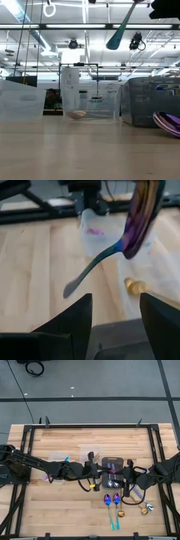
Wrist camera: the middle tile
The forward offset of the gold spoon at column 135, row 286 from the gripper's fingertips along the tool axis is 24.0 centimeters.
With respect to the fingers, the gold spoon at column 135, row 286 is located on the right.
